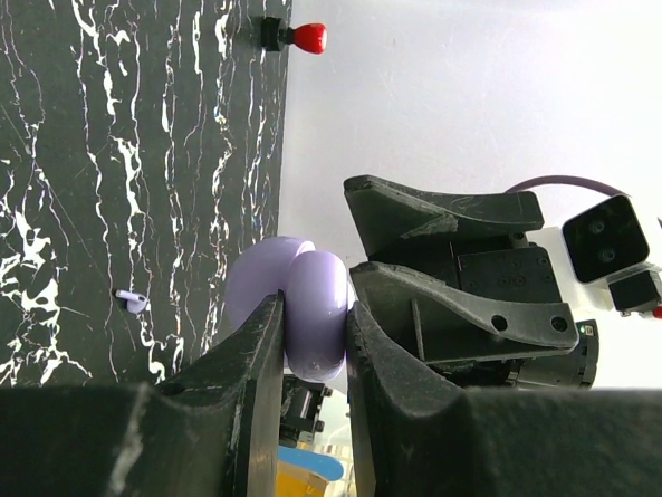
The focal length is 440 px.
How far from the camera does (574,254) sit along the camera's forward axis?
0.257 m

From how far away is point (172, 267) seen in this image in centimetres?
42.2

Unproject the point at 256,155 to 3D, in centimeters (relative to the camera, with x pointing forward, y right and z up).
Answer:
(59.6, -10.2, 12.7)

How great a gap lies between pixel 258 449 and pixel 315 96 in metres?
0.678

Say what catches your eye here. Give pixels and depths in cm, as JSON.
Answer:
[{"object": "purple charging case", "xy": [312, 305], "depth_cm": 13.2}]

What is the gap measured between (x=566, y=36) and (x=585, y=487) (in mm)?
733

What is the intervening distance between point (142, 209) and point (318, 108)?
425 mm

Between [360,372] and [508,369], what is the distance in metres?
0.251

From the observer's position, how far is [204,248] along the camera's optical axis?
1.594 feet

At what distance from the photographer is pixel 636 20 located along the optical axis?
59.2cm

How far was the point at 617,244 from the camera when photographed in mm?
236

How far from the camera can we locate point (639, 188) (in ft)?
2.142

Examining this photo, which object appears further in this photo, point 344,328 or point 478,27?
point 478,27

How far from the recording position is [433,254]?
25.7 centimetres

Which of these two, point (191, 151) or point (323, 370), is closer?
point (323, 370)

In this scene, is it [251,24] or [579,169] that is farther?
[579,169]

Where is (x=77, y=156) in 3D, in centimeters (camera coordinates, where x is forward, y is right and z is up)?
(27.4, -16.3, 5.9)

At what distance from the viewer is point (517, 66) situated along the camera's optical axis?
25.13 inches
